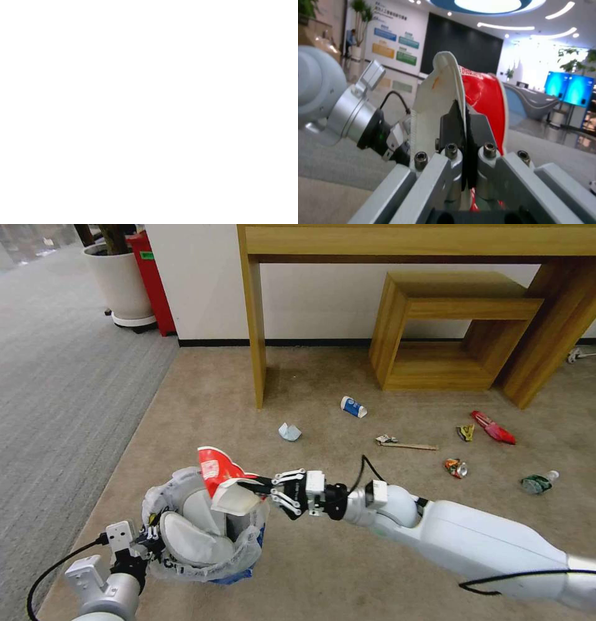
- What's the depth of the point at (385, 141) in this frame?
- 35.4 centimetres
